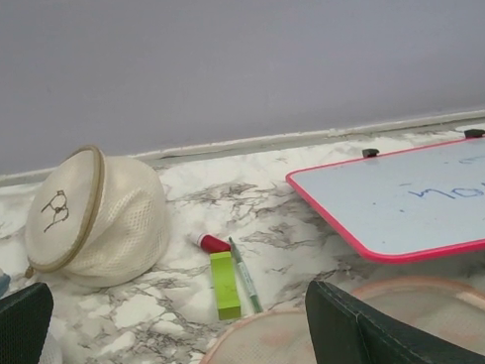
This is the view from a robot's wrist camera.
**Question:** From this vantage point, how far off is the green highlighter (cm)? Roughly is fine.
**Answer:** 47

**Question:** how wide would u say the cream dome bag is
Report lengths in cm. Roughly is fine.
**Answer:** 18

